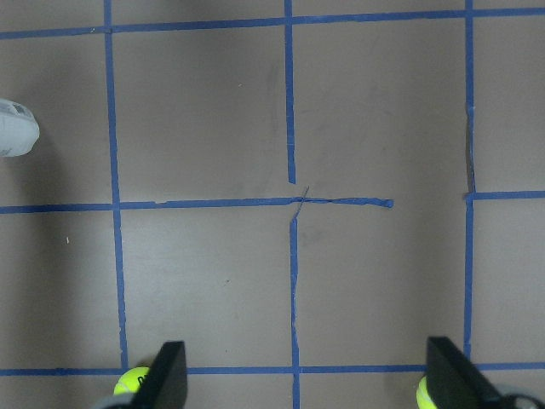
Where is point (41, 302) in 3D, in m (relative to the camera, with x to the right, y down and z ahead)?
(-0.331, 0.138, 0.562)

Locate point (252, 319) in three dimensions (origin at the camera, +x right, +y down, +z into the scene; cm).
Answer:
(-3.0, 15.8, 55.4)

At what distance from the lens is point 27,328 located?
56.5 cm

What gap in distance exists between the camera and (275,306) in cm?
55.2

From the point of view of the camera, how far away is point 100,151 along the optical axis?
543mm

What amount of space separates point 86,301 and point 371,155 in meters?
0.447

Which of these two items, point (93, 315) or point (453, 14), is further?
point (93, 315)

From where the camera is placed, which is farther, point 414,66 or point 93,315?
point 93,315

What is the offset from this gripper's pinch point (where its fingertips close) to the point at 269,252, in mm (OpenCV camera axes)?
(-18, 7, 386)

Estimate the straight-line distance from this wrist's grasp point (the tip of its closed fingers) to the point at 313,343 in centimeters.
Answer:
41.8

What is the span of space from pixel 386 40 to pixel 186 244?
0.384m

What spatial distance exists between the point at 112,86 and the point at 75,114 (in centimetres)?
6.5

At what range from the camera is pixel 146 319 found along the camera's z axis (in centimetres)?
55.9

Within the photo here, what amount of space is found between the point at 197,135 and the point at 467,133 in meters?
0.361

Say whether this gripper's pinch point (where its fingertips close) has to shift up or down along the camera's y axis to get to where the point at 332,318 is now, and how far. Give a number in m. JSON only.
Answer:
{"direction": "down", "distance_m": 0.098}

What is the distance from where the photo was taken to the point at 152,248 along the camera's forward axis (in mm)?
551

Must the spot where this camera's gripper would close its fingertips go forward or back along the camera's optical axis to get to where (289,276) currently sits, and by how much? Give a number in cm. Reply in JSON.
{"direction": "forward", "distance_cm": 38.8}

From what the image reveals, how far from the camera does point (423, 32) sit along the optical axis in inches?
20.40

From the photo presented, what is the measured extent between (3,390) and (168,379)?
61.7cm

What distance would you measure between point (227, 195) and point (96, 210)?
0.604ft

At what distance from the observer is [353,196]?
537mm

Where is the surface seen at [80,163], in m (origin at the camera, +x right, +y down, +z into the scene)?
(-0.267, -0.059, 0.545)

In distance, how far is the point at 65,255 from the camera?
1.823ft

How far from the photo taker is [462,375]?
118 mm
